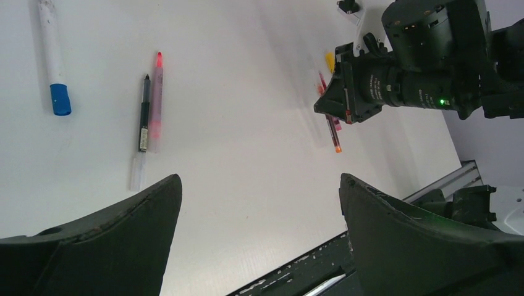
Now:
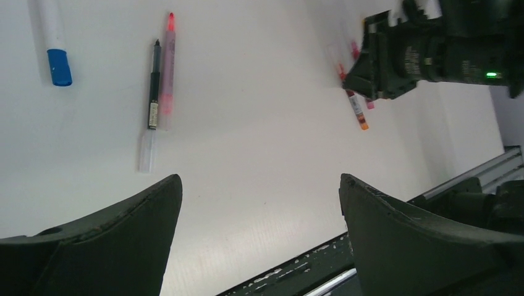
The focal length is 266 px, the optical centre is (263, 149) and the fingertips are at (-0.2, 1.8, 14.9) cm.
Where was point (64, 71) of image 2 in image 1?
[64, 102]
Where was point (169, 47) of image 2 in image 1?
[157, 80]
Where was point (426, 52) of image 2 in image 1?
[386, 80]
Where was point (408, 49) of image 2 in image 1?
[371, 76]
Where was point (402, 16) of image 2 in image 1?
[364, 48]
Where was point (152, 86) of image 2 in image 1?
[143, 114]
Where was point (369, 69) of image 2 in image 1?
[340, 93]
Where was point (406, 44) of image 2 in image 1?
[369, 72]
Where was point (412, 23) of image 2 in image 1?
[373, 54]
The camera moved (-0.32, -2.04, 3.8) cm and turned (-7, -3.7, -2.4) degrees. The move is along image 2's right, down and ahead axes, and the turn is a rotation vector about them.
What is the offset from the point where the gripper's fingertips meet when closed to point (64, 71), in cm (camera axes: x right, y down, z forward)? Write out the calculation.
Same point in image 1: (64, 102)
Lens distortion: small
Corrected for the turn = (64, 102) rotated by (7, 3.7, 2.4) degrees = (87, 63)
Disparity in x = 87 − 64 = 23 px
Pixels from centre = 87 − 263 = -176 px
Depth = (focal length × move right − pixels from centre × move ahead) / disparity = (266 × (-0.32) − (-176) × 3.8) / 23 = (-85.12 − (-668.8)) / 23 = 583.68 / 23 = 25.4 cm
Right of the camera ≈ -19.2 cm
Down from the camera ≈ -7.5 cm
From the fingertips = (right, down, depth) − fingertips = (-19.2, -7.5, 25.4) − (-0.2, 1.8, 14.9) = (-19.0, -9.3, 10.5) cm
Is that point where the fingertips would close? no
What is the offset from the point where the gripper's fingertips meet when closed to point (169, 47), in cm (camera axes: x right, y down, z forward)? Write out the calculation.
Same point in image 1: (157, 80)
Lens distortion: small
Corrected for the turn = (157, 80) rotated by (7, 3.7, 2.4) degrees = (176, 42)
Disparity in x = 176 − 169 = 7 px, too small to triangulate
Estimated depth ≈ 30.1 cm
Right of the camera ≈ -10.8 cm
Down from the camera ≈ -11.6 cm
From the fingertips = (right, down, depth) − fingertips = (-10.8, -11.6, 30.1) − (-0.2, 1.8, 14.9) = (-10.6, -13.4, 15.2) cm
Is that point where the fingertips would close? no
